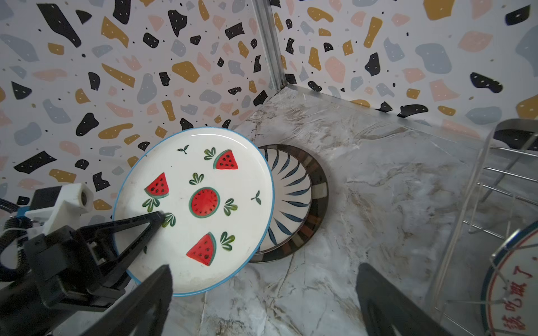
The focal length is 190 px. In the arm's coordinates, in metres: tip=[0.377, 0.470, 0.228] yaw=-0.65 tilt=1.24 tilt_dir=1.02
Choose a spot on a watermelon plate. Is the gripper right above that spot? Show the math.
Watermelon plate: pixel (204, 201)
Where the gripper would land: (311, 326)
Gap right in the picture ≈ -0.111 m
Gap up in the picture ≈ 0.116 m
Picture right, in the arm's axes = (cos(yaw), sin(yaw)) = (cos(-0.65), sin(-0.65)) = (0.796, -0.605)
Picture up, in the arm's axes = (-sin(yaw), cos(yaw)) = (0.605, 0.796)
Move = gap right * picture right + gap up * picture up = -0.111 * (0.796, -0.605) + 0.116 * (0.605, 0.796) = (-0.018, 0.159) m
New position = tip + move = (0.377, 0.470) + (-0.018, 0.159) = (0.359, 0.629) m
Distance to move = sqrt((-0.018)^2 + 0.159^2) = 0.160 m
Lined up (within 0.02 m)? 0.160 >= 0.02, so no
